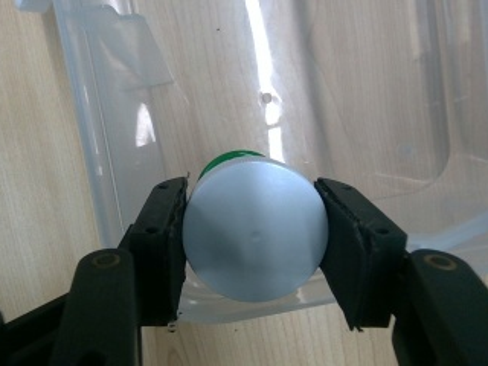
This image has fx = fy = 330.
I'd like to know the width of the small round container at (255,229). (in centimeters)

approximately 3.8 centimeters

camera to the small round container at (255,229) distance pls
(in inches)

approximately 3.4 inches

